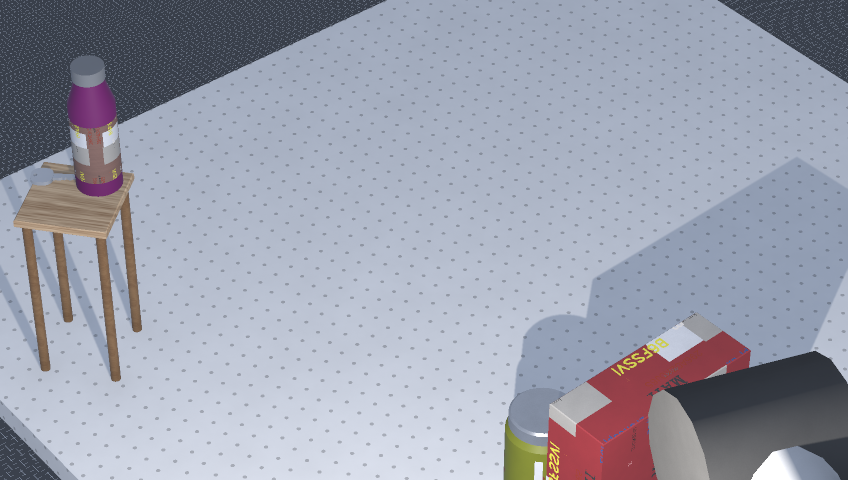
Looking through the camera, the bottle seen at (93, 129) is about 7.3 feet away.
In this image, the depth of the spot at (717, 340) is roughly 6.9 feet.
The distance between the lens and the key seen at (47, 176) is 7.5 feet.
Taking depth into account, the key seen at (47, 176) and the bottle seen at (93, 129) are 0.3 feet apart.
